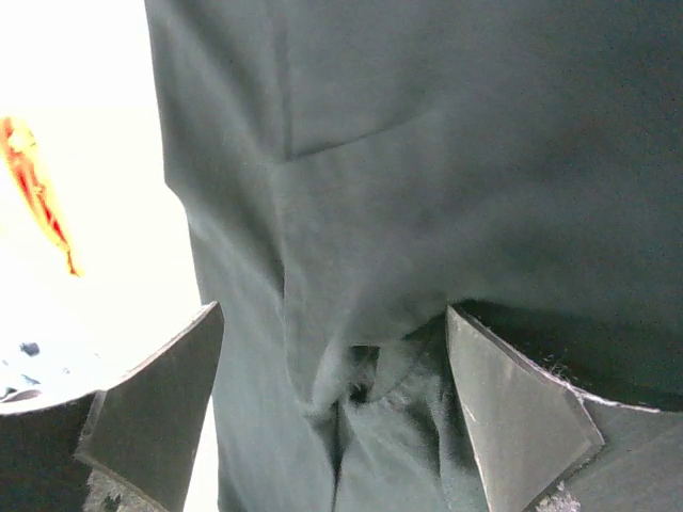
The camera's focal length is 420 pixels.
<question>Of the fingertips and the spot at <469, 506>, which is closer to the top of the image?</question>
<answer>The fingertips</answer>
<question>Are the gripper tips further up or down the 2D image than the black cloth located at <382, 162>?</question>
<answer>Down</answer>
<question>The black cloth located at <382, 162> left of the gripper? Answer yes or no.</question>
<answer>No</answer>
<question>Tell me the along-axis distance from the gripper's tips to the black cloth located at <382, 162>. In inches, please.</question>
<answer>1.4 inches</answer>
